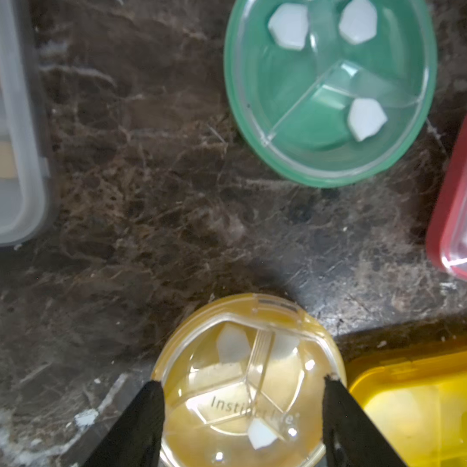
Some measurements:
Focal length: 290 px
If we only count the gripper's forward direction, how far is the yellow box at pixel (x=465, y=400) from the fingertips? approximately 1.5 centimetres
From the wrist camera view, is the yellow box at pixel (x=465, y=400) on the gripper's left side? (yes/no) no
